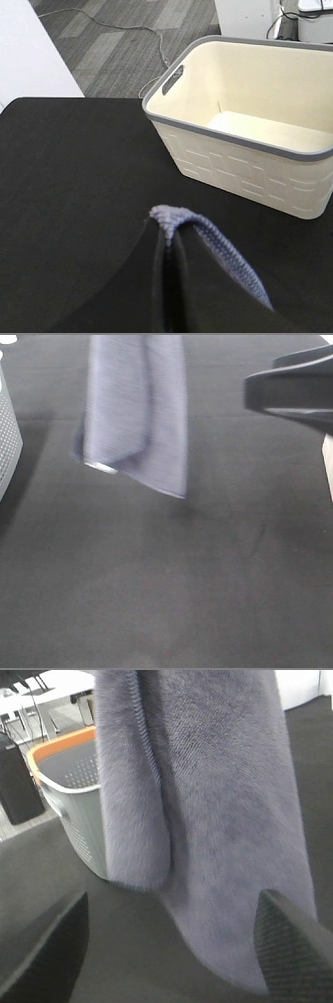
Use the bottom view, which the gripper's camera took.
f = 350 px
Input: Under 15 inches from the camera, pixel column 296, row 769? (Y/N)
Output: N
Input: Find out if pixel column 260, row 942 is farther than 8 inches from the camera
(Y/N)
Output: N
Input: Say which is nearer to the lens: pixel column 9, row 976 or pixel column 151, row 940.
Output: pixel column 9, row 976
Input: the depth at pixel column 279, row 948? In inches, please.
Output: 3.9
